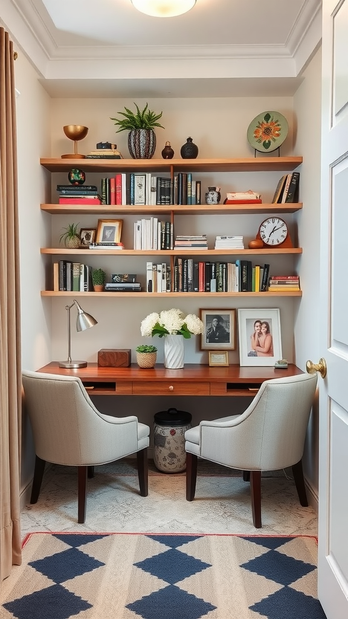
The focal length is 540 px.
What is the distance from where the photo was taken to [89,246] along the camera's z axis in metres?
3.70

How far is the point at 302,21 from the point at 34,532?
310cm

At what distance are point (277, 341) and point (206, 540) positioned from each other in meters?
1.54

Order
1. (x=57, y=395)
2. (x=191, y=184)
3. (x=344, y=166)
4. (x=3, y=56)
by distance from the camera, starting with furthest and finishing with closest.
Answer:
1. (x=191, y=184)
2. (x=57, y=395)
3. (x=3, y=56)
4. (x=344, y=166)

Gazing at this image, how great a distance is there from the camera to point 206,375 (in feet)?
11.4

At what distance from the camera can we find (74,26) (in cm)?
311

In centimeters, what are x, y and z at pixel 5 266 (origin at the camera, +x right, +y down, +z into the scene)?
(-75, -19, 244)

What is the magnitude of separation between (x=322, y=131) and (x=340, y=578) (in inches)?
62.2

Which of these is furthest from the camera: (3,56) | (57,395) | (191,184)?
(191,184)

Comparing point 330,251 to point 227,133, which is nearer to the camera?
point 330,251

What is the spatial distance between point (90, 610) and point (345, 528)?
1.08 metres

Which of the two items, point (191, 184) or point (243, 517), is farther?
point (191, 184)

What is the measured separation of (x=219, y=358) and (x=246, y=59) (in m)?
1.97

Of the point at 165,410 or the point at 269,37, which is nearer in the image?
the point at 269,37

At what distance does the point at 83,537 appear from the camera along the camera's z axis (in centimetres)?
277

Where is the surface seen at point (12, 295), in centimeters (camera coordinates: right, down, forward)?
(-75, -7, 251)

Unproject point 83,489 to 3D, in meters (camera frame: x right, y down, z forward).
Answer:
(-0.49, 0.98, 2.96)

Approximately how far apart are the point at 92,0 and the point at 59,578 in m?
2.81

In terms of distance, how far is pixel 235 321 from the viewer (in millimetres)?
3930

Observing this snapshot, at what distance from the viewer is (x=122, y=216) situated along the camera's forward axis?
393 cm

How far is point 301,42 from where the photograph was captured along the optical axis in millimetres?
3215

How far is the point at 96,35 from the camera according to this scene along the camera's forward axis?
3232mm

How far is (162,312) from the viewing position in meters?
3.70
